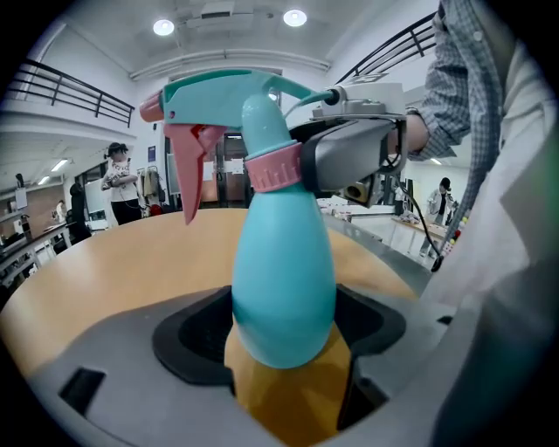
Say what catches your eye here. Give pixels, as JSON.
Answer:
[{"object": "pink collar", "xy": [272, 170]}]

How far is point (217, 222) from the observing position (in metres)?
0.407

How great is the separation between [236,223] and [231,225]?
1.12 inches

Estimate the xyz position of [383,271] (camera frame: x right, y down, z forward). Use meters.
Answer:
(0.166, 0.080, 0.175)

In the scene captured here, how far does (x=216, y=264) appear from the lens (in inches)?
7.56

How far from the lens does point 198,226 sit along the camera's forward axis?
14.16 inches

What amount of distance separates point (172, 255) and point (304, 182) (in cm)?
26.7

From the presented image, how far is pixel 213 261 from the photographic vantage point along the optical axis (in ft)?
0.650

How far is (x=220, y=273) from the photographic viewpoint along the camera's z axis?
17.0 cm

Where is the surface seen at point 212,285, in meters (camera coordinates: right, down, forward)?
(-0.087, 0.080, 0.147)

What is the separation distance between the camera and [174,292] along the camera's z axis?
124mm

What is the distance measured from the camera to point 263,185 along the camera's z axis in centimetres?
6.6

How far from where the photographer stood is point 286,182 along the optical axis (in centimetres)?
6.4
